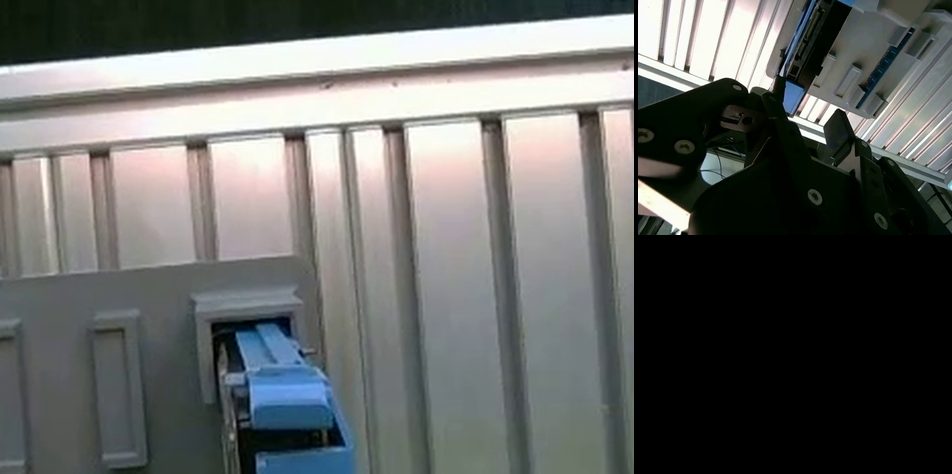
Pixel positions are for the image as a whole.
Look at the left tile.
Question: camera to point (x=460, y=199) distance pls
Report lengths in centimeters. Tell me briefly.
Answer: I'd estimate 33.5 cm.

Question: camera to point (x=413, y=112) distance pls
Report lengths in centimeters. Tell me briefly.
Answer: I'd estimate 33.2 cm.

Question: camera to point (x=61, y=454) distance pls
Report lengths in centimeters. Tell me briefly.
Answer: I'd estimate 30.7 cm.

Question: camera to point (x=259, y=162) distance pls
Report lengths in centimeters. Tell me briefly.
Answer: I'd estimate 32.4 cm.

Question: camera to point (x=358, y=76) distance pls
Report lengths in centimeters. Tell me briefly.
Answer: I'd estimate 33.1 cm.

Question: camera to point (x=112, y=363) distance pls
Report lengths in centimeters. Tell me briefly.
Answer: I'd estimate 30.3 cm.

